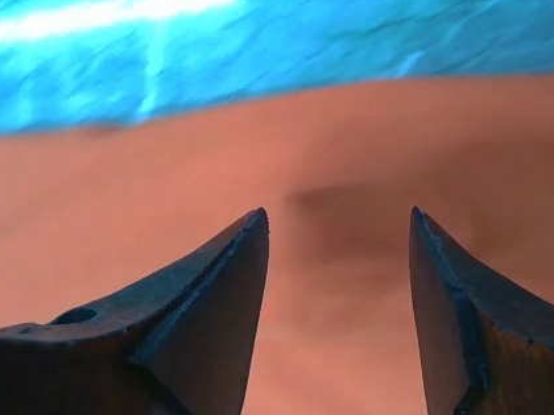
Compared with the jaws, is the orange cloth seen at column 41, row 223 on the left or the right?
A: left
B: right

A

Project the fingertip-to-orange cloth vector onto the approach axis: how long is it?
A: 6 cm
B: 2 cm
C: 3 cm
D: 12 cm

B

